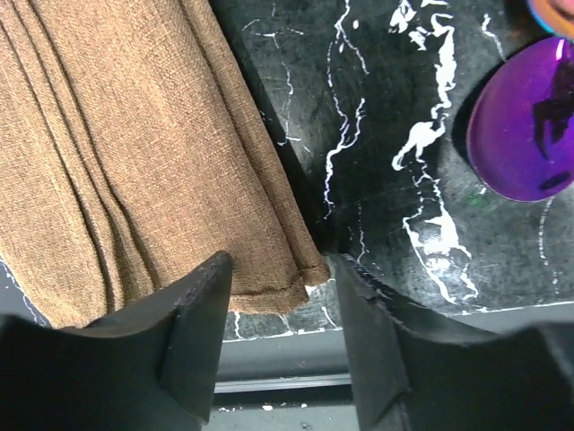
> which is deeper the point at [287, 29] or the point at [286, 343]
The point at [286, 343].
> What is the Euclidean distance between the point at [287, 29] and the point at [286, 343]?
14.2 centimetres.
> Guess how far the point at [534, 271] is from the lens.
13.6 centimetres.
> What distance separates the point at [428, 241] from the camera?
14.2 centimetres.
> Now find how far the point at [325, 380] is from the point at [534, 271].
11.1 centimetres.
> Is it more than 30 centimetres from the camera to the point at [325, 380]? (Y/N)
N.
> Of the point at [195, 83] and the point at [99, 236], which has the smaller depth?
The point at [195, 83].
